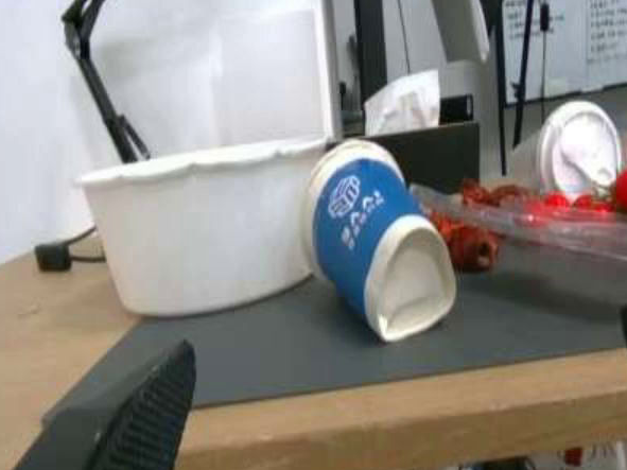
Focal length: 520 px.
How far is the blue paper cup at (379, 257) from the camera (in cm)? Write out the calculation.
True size: about 12.3 cm
Endpoints: (321, 161), (423, 330)
Size in pixels = sqrt((423 - 321)^2 + (330 - 161)^2) = 197 px
Distance = focal length * true size / size in pixels = 520 * 12.3 / 197 = 32.5 cm
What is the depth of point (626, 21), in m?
2.56
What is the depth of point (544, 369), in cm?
25.8
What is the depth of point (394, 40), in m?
2.54
